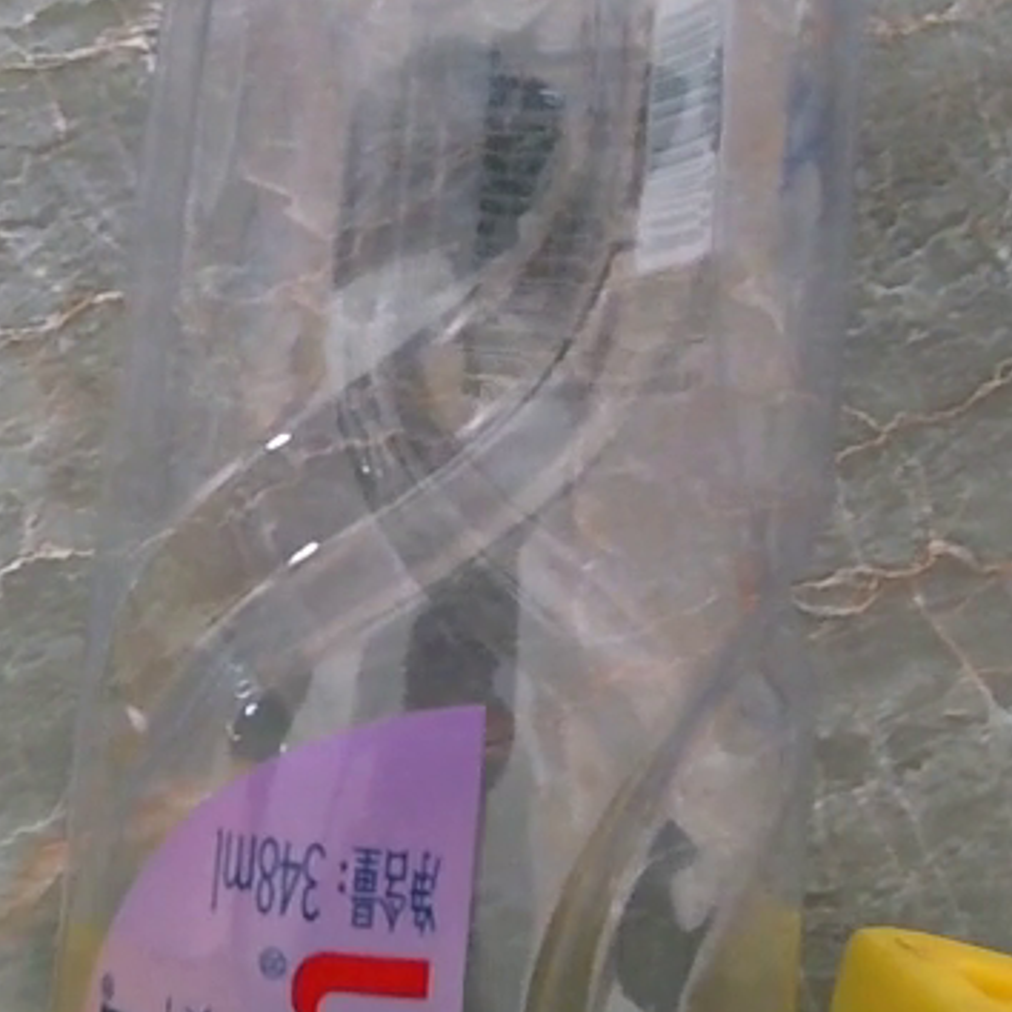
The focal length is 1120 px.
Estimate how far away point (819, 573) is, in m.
0.115
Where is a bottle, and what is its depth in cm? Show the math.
Pixel: (513, 504)
Opposite edges: (100, 545), (784, 591)
Size in pixels = sqrt((784 - 100)**2 + (591 - 545)**2) = 686 px
True size ~ 7.2 cm
Depth = focal length * true size / size in pixels = 1120 * 7.2 / 686 = 11.8 cm
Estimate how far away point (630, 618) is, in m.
0.116
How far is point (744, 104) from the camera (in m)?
0.120
